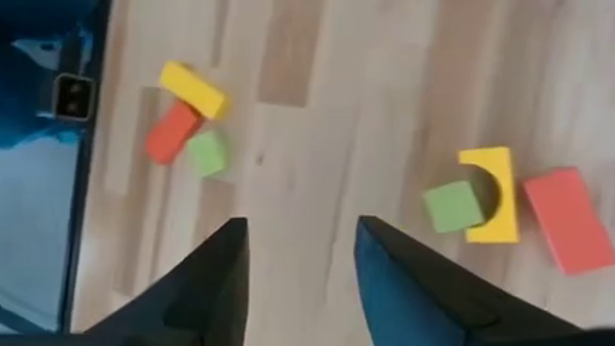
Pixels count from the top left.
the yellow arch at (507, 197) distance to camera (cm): 31
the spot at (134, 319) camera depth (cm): 6
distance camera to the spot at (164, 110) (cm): 44
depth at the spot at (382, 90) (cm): 36
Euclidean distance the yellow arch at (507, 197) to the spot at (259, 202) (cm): 19
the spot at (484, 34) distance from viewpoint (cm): 34
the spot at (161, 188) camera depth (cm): 44
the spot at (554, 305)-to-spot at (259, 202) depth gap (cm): 7
